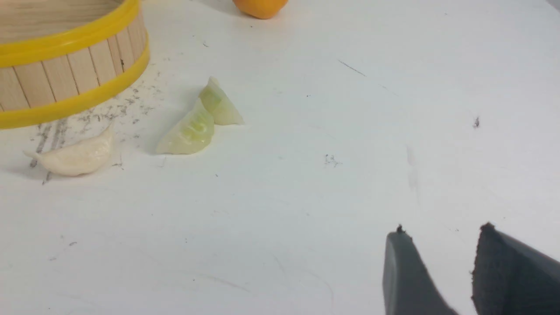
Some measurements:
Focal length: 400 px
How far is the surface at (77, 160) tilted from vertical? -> approximately 28 degrees
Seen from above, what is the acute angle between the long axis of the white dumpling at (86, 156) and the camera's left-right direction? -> approximately 30 degrees
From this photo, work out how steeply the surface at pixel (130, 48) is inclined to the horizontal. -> approximately 90 degrees
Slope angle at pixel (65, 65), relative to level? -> approximately 88 degrees
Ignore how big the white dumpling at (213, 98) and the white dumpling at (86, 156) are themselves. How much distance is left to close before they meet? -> approximately 73 mm
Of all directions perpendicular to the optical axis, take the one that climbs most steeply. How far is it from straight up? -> approximately 43 degrees
